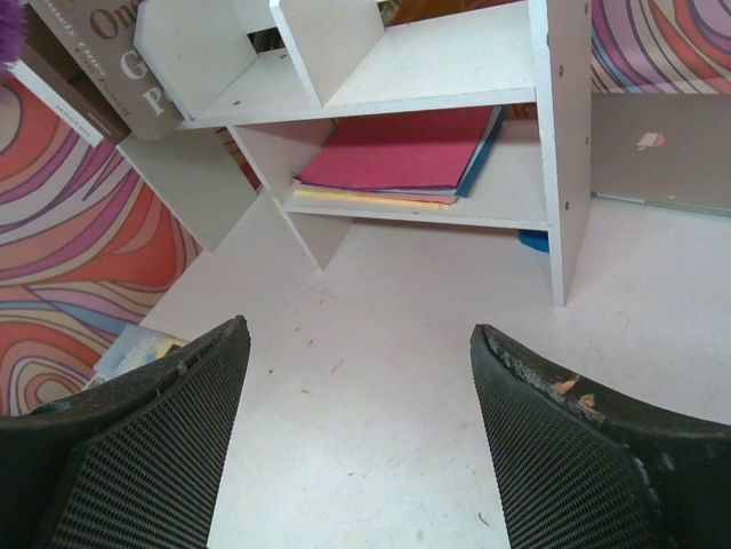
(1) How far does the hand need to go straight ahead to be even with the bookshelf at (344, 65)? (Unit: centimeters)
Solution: 33.4 centimeters.
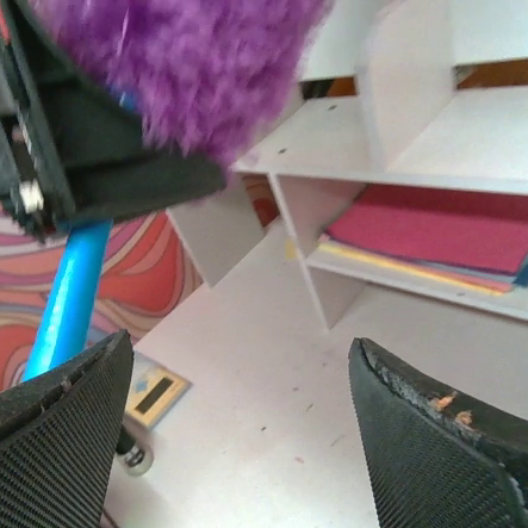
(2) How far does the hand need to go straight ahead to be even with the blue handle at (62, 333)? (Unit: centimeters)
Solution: 3.9 centimeters.
